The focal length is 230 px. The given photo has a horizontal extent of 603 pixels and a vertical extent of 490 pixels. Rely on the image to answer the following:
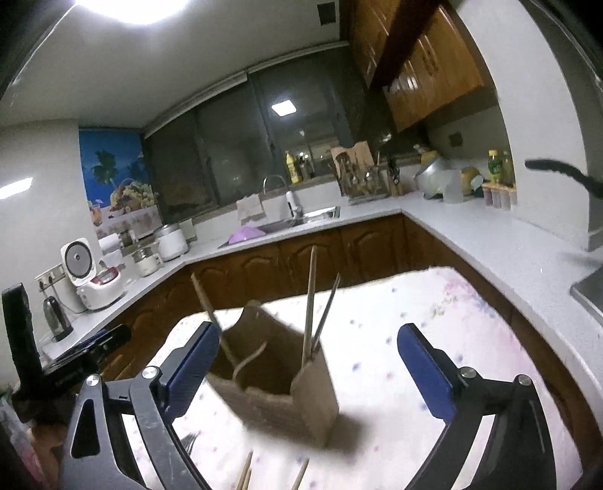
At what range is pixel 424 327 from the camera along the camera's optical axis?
0.369 m

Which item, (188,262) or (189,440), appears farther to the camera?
(188,262)

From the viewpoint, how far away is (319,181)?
167.6 centimetres

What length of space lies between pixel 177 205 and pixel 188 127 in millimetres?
816

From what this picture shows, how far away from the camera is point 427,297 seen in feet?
1.448

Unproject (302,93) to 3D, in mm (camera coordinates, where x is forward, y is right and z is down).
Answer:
(1618, -30, -1410)

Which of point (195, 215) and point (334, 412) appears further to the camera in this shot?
point (195, 215)

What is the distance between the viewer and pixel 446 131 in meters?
1.216

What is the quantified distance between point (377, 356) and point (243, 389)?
22.9 centimetres

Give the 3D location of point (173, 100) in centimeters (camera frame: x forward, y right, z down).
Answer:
(158.3, -127.8, -153.5)

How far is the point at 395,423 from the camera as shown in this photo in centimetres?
22.3

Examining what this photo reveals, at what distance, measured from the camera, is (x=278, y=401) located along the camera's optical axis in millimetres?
193

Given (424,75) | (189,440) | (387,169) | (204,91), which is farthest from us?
(204,91)

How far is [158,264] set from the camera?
1447 mm

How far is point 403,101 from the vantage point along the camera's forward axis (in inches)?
45.43

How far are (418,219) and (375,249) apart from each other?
0.411 meters

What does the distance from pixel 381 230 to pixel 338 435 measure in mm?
1107
